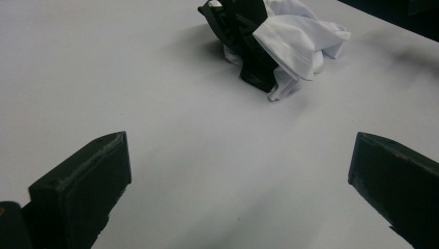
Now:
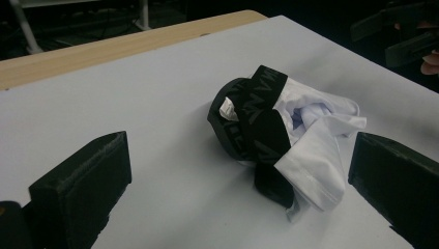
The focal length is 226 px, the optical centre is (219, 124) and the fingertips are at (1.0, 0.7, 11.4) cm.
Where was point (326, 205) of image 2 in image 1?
[298, 67]
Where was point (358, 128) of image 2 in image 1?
[343, 39]
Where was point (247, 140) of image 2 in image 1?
[230, 15]
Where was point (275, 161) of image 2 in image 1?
[254, 30]
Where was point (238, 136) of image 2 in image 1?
[222, 13]
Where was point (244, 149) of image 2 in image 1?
[228, 25]
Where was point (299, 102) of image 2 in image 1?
[284, 5]
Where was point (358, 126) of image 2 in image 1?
[343, 37]
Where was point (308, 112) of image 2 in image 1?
[291, 15]
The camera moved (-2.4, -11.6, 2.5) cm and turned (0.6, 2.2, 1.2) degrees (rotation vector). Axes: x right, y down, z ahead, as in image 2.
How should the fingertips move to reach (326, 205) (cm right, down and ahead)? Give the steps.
In image 1: (298, 67)
Lens distortion: small
With the camera's turn undone = (298, 67) rotated by (-0.6, -2.2, -1.2) degrees = (287, 69)
Parallax in y = 69 − 205 = -136 px
Pixels from centre = 69 − 124 = -55 px
Depth = (focal length × move down − pixels from centre × move ahead) / parallax = (226 × (-11.6) − (-55) × 2.5) / (-136) = (-2621.6 − (-137.5)) / (-136) = -2484.1 / (-136) = 18.3 cm
Right of the camera = (x − centre x) × depth / focal length = (326 − 219) × 18.3 / 226 = 8.7 cm
Down from the camera = (y − centre y) × depth / focal length = (205 − 124) × 18.3 / 226 = 6.6 cm
Offset = (right, down, depth) − fingertips = (8.7, 6.6, 18.3) − (1.0, 0.7, 11.4) = (7.7, 5.9, 6.9) cm
Between the fingers? no
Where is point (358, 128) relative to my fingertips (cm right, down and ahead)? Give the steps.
In image 1: (343, 39)
Lens distortion: small
With the camera's turn undone = (343, 39) rotated by (-0.6, -2.2, -1.2) degrees = (330, 41)
Parallax in y = 41 − 128 = -87 px
Pixels from centre = 41 − 124 = -83 px
Depth = (focal length × move down − pixels from centre × move ahead) / parallax = (226 × (-11.6) − (-83) × 2.5) / (-87) = (-2621.6 − (-207.5)) / (-87) = -2414.1 / (-87) = 27.7 cm
Right of the camera ≈ 17.3 cm
Down from the camera ≈ 0.4 cm
Offset = (right, down, depth) − fingertips = (17.3, 0.4, 27.7) − (1.0, 0.7, 11.4) = (16.3, -0.3, 16.3) cm
Between the fingers? no
